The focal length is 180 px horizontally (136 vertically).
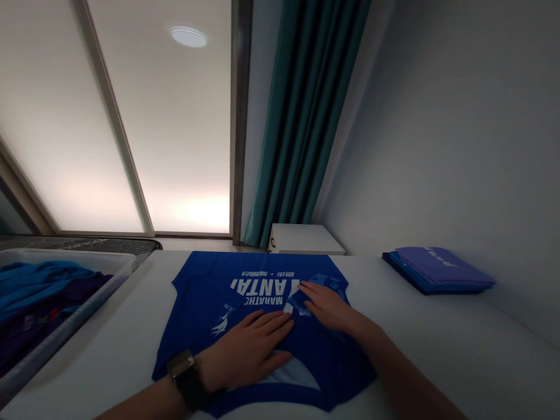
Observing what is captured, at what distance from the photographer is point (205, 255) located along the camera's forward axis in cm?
54.6

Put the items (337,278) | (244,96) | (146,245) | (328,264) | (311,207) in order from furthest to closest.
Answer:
(311,207)
(244,96)
(146,245)
(328,264)
(337,278)

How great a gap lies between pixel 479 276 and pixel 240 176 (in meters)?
1.302

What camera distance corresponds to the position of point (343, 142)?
130.5 cm

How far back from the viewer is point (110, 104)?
1061 millimetres

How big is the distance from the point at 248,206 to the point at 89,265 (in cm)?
107.8

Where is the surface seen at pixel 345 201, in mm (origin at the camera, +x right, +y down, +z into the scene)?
(429, -76, 1265)

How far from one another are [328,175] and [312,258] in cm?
105.9

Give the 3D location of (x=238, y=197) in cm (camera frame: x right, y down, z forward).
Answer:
(-34.6, -13.6, 148.3)

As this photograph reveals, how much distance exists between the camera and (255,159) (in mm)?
1226

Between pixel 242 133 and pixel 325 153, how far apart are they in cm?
56.2

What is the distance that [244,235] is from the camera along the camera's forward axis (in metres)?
1.635

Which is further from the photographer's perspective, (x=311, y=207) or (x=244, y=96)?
(x=311, y=207)

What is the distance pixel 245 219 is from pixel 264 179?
50.1 centimetres

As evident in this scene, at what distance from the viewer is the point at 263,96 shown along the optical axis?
1024mm

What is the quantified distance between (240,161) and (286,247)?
0.848 m

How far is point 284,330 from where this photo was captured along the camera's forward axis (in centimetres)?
33.3

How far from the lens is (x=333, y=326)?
33.4cm

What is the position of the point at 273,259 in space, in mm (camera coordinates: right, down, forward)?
(-21, 210, 574)

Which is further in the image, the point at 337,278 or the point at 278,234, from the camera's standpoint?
the point at 278,234

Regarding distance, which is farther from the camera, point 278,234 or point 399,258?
point 278,234

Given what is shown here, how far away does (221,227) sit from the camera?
1.833 metres

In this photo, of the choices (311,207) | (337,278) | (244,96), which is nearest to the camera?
(337,278)
